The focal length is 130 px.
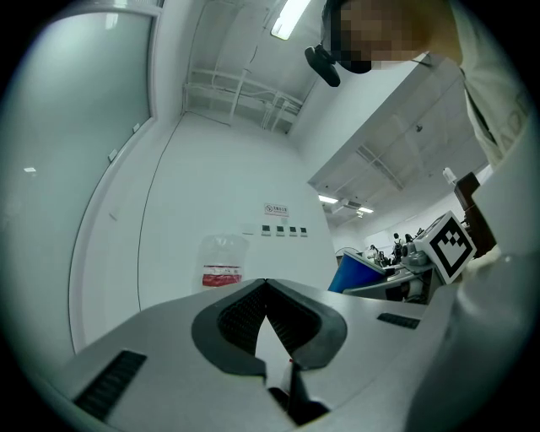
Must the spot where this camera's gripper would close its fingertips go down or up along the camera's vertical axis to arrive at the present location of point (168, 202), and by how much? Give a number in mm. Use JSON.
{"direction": "up", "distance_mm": 147}

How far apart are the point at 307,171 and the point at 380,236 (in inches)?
231.23

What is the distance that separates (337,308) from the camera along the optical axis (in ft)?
0.18

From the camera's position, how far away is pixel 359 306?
0.173 ft

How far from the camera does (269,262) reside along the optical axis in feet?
3.22

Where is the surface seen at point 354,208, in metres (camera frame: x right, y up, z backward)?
(3.486, 0.259, -4.650)

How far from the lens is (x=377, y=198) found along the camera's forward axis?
4.66 m

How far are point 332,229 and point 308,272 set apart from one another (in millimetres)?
4497

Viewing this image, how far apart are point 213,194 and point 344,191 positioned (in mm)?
4608

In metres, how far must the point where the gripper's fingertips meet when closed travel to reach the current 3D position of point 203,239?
0.68

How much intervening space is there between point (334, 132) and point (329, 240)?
50.88 inches

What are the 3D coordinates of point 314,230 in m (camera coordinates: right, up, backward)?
(0.493, -0.173, -1.357)

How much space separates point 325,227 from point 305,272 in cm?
64.1

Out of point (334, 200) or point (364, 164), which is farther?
point (334, 200)

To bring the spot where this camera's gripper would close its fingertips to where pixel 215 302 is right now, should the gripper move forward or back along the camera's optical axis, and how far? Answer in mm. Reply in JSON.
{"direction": "back", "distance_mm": 47}

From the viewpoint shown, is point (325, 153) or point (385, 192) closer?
point (325, 153)

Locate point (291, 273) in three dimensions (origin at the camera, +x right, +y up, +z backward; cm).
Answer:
(18.5, -50.1, -101.9)

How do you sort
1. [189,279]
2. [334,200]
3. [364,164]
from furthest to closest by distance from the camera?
[334,200] → [364,164] → [189,279]

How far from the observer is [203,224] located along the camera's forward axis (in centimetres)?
88.6

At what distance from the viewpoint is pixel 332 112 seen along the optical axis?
1.27 metres

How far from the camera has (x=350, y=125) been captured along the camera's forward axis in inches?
40.69

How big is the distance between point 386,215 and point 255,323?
6.91m

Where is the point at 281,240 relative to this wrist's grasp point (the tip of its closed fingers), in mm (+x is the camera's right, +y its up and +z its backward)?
(96, -177, -1008)

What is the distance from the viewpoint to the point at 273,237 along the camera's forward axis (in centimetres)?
110.1

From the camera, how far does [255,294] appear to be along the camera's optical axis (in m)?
0.09

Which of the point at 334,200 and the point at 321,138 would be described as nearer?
the point at 321,138

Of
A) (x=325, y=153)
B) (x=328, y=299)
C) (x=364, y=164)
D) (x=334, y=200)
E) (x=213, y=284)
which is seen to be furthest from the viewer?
(x=334, y=200)
